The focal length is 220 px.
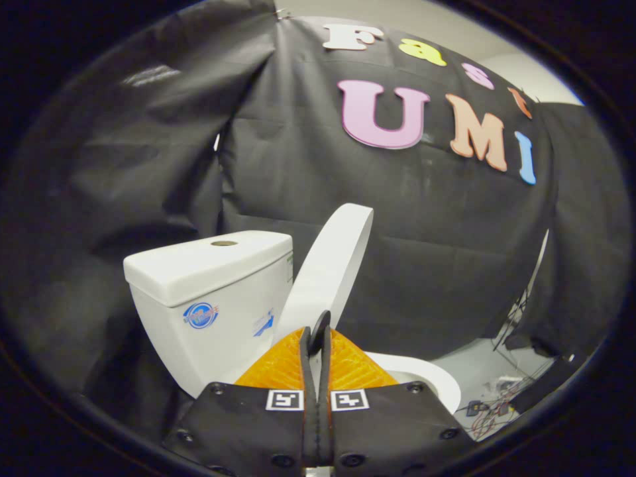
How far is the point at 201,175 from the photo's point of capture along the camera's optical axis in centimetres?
50.6

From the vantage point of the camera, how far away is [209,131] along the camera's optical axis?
18.30 inches

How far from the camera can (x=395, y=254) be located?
66.6 cm

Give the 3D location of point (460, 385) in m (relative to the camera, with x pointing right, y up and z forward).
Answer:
(0.627, -0.732, 0.573)

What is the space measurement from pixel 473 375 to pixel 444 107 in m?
1.317

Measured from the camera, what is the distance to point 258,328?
1.062ft

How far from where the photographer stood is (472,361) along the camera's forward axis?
0.728 m

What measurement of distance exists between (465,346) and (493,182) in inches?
39.59

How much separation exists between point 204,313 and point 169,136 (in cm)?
42.6

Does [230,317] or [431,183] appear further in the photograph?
[431,183]

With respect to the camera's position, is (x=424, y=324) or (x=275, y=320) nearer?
(x=275, y=320)

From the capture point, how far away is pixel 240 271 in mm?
276

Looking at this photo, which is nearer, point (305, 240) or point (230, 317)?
point (230, 317)

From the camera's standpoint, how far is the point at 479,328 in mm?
741

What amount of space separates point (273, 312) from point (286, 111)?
68.5cm

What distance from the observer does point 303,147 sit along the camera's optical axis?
0.630 m

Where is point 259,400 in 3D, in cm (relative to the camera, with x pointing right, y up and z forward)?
(-2.2, -6.8, 5.6)

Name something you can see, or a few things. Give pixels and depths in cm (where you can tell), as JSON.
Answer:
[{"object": "toilet lid", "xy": [334, 262]}, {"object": "tank", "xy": [209, 291], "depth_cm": 22.2}]
